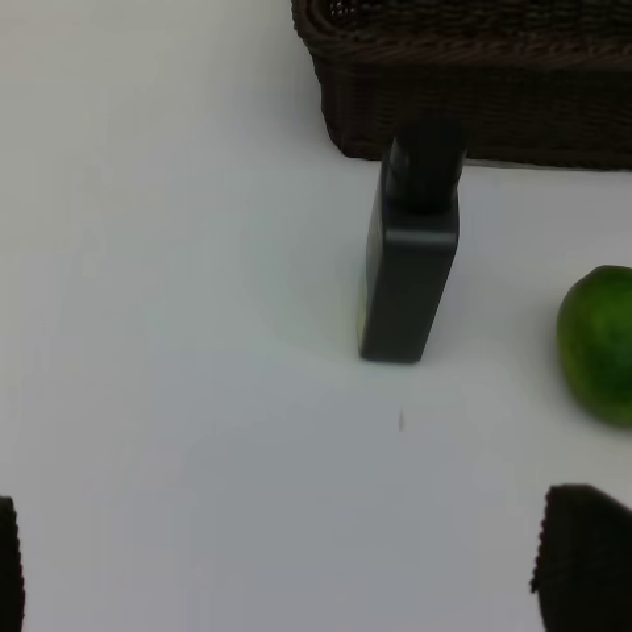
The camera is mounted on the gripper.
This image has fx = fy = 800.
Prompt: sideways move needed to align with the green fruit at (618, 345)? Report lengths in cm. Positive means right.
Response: 16.9

